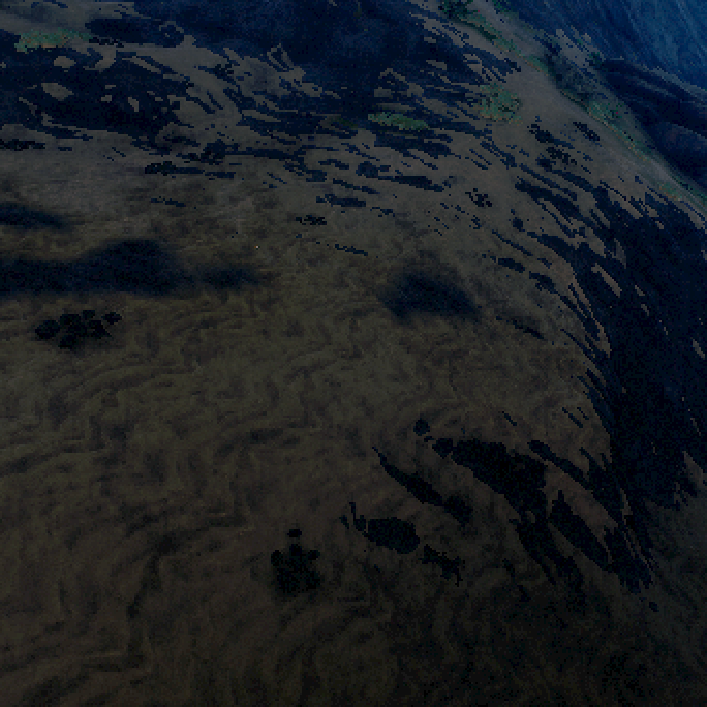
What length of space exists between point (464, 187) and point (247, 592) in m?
9.61

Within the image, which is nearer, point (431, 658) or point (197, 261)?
point (431, 658)

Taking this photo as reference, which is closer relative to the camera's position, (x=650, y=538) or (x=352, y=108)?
(x=650, y=538)

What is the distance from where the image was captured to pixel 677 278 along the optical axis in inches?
556

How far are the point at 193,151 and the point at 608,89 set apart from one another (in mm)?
17740

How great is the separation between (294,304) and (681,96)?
77.1ft

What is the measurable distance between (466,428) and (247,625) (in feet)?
11.4

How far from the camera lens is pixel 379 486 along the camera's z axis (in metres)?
6.73

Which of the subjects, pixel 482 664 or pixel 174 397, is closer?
pixel 482 664

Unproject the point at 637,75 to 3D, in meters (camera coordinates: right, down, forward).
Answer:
(11.26, -11.00, 24.83)

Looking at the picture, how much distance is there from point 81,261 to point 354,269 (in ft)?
11.6

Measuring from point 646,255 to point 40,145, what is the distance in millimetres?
12232

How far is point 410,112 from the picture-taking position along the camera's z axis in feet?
50.9

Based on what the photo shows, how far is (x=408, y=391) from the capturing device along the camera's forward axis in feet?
25.9

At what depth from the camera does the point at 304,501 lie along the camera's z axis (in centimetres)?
631

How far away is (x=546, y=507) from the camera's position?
7435 millimetres

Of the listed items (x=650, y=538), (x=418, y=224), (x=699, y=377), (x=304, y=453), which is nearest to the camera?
(x=304, y=453)

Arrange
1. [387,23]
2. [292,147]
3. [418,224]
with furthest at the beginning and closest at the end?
[387,23] → [292,147] → [418,224]

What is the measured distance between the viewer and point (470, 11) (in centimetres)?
2199

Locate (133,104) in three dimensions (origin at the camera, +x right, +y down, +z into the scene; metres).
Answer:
(-4.50, -5.23, 14.76)

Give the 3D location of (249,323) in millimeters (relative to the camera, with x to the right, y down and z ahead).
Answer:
(-1207, -363, 8287)

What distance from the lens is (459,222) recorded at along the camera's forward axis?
11.8 metres

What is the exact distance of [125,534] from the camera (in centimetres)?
551
